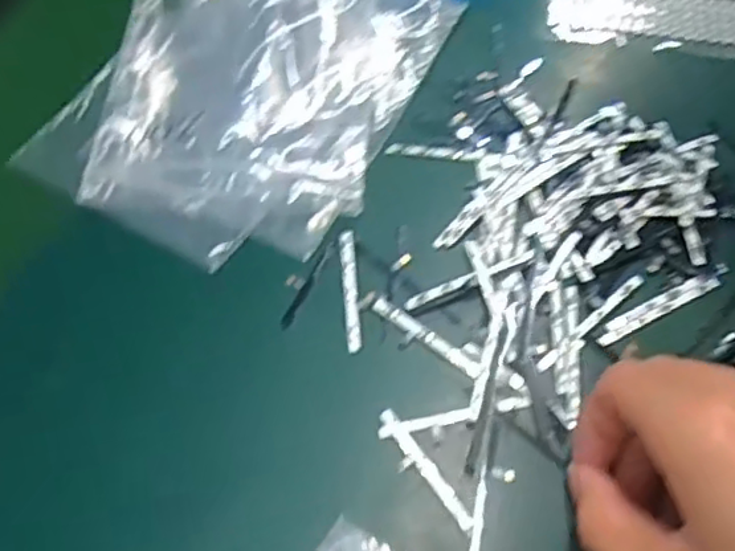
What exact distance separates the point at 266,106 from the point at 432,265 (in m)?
0.113

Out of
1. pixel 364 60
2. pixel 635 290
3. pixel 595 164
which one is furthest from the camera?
pixel 364 60

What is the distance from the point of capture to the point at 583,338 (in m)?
0.317

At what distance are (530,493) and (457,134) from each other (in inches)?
7.02

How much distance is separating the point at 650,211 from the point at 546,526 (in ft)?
0.490

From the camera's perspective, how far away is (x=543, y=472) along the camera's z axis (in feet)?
0.950

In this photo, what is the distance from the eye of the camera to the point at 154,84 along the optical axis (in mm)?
387

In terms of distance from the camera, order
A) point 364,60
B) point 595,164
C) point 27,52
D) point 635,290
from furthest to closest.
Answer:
point 27,52, point 364,60, point 595,164, point 635,290

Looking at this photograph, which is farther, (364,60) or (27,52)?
(27,52)

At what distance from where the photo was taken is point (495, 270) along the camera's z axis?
0.333 meters

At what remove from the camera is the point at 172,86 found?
38.7cm

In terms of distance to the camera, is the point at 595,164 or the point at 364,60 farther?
the point at 364,60

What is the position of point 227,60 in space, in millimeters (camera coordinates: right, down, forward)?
(-72, -110, 391)

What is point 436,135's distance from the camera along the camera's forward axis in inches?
14.97

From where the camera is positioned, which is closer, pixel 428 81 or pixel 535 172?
pixel 535 172

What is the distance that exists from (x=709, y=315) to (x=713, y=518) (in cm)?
12.9

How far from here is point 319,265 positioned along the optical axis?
341 millimetres

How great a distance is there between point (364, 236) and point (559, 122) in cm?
11.7

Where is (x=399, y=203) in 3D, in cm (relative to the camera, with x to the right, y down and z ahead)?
(1.5, -3.4, 36.0)

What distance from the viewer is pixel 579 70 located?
1.327ft

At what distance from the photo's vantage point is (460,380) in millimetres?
310

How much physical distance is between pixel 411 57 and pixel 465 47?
0.032m

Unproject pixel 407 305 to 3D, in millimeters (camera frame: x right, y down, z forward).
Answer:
(17, 13, 329)
